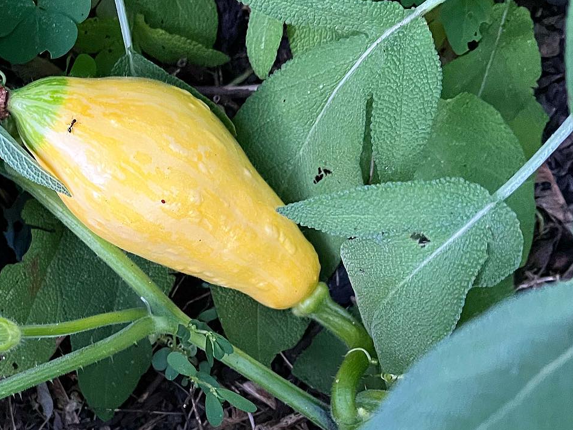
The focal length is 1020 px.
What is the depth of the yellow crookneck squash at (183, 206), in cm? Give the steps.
Edge pixels: (11, 93), (316, 286)
Actual size: about 7.3 cm
Apparent size = sqrt((316 - 11)^2 + (286 - 93)^2) = 361 px
Depth = focal length * actual size / apparent size = 1020 * 7.3 / 361 = 20.6 cm
